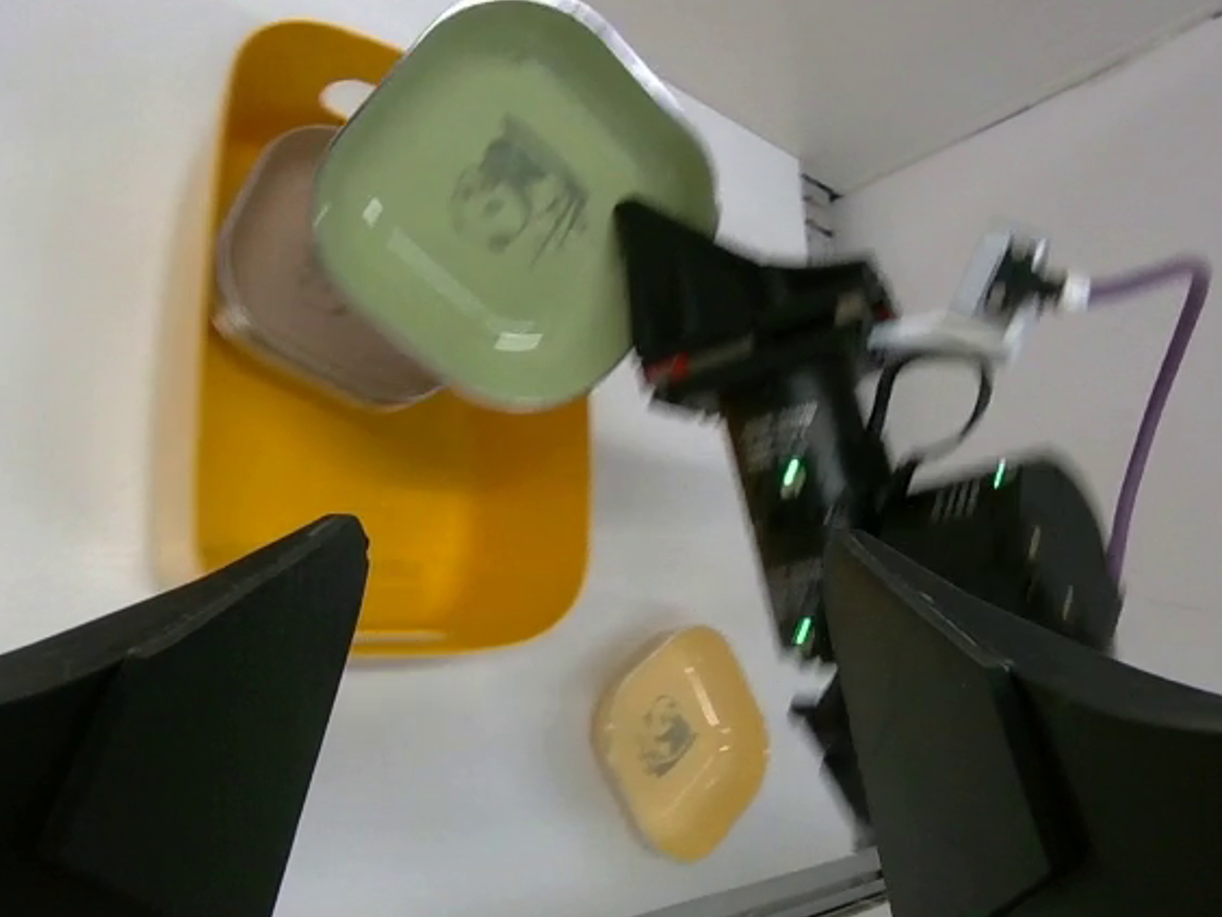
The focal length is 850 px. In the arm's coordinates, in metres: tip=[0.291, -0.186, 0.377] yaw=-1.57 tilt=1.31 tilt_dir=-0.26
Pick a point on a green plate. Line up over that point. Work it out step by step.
Green plate: pixel (473, 183)
Spot straight below the gripper: (92, 653)
Offset right in the picture ≈ 0.063 m
Offset up in the picture ≈ 0.183 m
Picture right, in the arm's axes = (cos(yaw), sin(yaw)) = (cos(-1.57), sin(-1.57)) = (0.001, -1.000)
Picture up, in the arm's axes = (-sin(yaw), cos(yaw)) = (1.000, 0.001)
Move = offset right × picture right + offset up × picture up = 0.063 × (0.001, -1.000) + 0.183 × (1.000, 0.001) = (0.183, -0.063) m
Target = tip + move = (0.291, -0.186) + (0.183, -0.063) = (0.474, -0.249) m
Distance to move = √(0.183² + (-0.063)²) = 0.194 m
Lined up before the move (within 0.02 m)? 0.194 ≥ 0.02, so no
